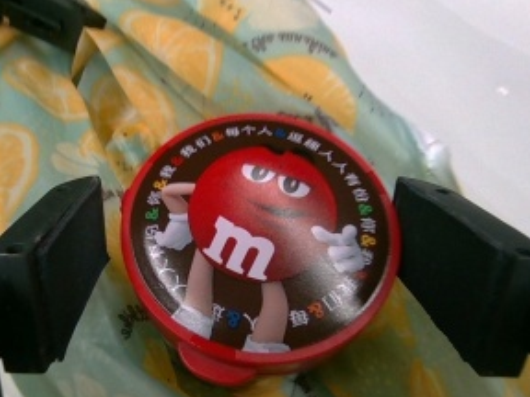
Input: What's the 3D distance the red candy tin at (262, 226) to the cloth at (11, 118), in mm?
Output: 104
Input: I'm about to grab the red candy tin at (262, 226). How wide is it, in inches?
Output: 2.2
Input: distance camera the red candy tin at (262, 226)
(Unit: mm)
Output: 82
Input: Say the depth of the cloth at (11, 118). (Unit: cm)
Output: 14.0
